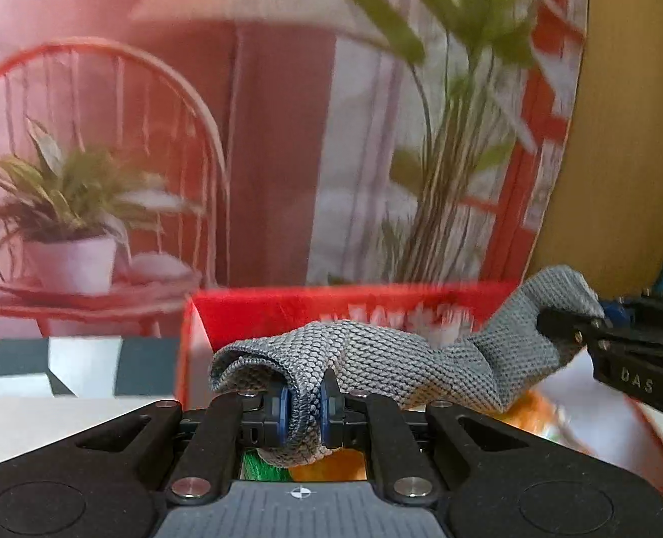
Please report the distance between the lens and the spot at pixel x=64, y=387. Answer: It's about 27.4 centimeters away.
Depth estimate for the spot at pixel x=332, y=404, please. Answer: Looks like 10.2 centimeters.
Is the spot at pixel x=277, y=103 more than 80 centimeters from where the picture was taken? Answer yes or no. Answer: No.
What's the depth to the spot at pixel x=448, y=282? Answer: Maybe 57.0 centimeters.
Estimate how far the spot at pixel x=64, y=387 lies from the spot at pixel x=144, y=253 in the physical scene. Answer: About 19.9 centimeters.
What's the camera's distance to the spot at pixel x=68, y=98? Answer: It's 29.4 centimeters away.
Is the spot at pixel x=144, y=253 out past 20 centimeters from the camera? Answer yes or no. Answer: Yes.
